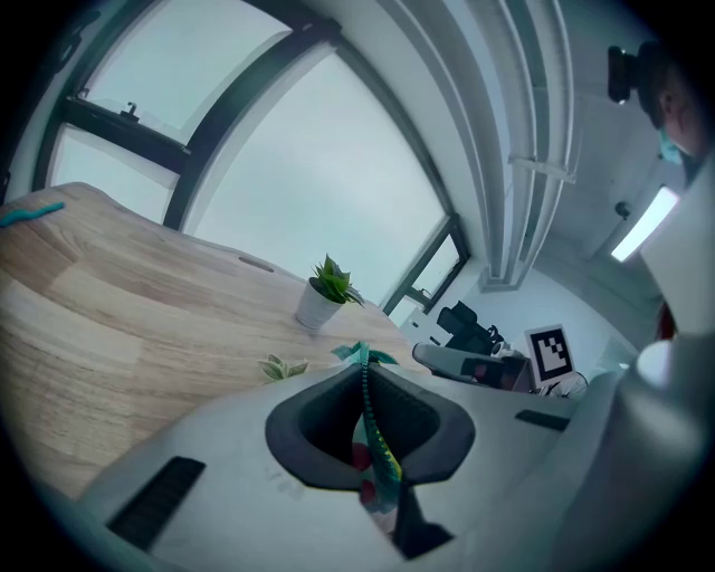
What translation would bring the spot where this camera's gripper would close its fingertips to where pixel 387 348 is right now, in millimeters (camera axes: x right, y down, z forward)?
(91, 172, 456)

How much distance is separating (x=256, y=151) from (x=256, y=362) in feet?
2.727

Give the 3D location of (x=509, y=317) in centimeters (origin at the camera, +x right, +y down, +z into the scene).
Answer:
(247.0, 55.8, 219.0)

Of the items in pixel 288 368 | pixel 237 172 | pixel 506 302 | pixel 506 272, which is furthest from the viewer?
pixel 506 302

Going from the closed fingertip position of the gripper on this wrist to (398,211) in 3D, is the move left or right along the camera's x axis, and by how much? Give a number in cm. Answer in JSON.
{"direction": "right", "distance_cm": 27.7}

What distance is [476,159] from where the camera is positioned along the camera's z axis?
79.5 centimetres

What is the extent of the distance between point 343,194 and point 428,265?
1200mm

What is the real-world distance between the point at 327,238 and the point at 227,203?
0.566m

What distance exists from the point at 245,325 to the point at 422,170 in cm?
137.1

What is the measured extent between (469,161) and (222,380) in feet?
4.426

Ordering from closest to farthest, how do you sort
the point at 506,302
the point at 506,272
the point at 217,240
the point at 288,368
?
1. the point at 288,368
2. the point at 217,240
3. the point at 506,272
4. the point at 506,302

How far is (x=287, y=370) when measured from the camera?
174 mm

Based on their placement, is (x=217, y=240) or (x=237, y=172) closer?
(x=237, y=172)

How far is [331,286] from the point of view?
385 millimetres

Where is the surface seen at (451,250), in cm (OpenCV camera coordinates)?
(109.0, -38.9, 181.6)

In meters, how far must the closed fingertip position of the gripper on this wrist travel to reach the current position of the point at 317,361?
0.249

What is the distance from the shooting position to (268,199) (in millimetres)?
704

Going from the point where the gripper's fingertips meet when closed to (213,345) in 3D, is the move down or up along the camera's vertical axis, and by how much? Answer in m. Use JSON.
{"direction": "down", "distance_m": 0.037}

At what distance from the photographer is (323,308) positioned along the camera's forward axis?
37.5 centimetres

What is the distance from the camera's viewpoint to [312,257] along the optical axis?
1003 mm

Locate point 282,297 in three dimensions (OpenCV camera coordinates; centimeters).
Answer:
(-20.9, 3.8, 43.3)

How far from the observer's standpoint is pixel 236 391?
16.4 centimetres

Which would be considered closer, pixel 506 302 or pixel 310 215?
pixel 310 215

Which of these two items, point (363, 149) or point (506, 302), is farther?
point (506, 302)

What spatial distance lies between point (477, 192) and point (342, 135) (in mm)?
980

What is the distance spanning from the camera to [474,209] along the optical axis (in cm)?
114.5

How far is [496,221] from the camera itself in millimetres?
1349
